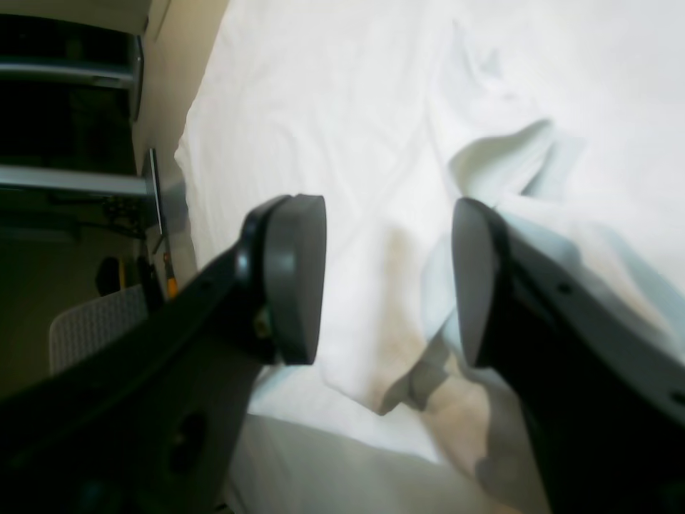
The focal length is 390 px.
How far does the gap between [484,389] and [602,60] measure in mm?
128

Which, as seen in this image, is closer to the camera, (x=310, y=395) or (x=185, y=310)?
(x=185, y=310)

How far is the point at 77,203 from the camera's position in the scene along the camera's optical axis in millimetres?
1051

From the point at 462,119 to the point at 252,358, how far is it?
0.410ft

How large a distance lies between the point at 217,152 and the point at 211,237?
0.116m

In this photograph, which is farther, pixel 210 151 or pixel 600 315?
pixel 210 151

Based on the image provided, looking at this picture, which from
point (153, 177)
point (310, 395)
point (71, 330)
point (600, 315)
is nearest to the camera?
point (600, 315)

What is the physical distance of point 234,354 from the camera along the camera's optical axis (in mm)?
84

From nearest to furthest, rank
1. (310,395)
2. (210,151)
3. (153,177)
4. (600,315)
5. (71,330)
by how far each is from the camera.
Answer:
(600,315) < (310,395) < (210,151) < (153,177) < (71,330)

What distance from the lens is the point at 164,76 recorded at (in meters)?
0.763

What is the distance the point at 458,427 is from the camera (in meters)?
0.173

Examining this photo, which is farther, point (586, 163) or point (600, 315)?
point (586, 163)

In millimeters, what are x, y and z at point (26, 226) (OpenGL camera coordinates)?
(-515, 50, -697)

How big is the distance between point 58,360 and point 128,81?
946 mm

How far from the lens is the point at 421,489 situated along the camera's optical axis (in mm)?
198

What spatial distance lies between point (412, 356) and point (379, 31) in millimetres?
170

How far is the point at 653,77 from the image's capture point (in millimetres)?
100

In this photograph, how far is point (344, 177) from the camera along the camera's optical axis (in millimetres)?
244

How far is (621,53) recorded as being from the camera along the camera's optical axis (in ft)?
0.350

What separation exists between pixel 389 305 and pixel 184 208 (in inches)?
23.10

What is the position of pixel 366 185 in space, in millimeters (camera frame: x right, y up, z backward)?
(14, 41, -225)

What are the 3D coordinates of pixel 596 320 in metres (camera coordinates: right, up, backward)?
(0.045, -0.011, -0.064)

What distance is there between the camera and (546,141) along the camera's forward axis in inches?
5.01
